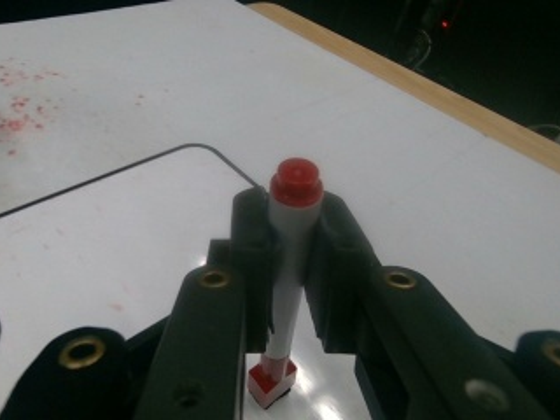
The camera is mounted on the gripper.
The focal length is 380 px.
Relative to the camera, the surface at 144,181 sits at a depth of 0.237m.
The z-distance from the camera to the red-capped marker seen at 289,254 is 0.091m.
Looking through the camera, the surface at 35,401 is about 0.047m away.
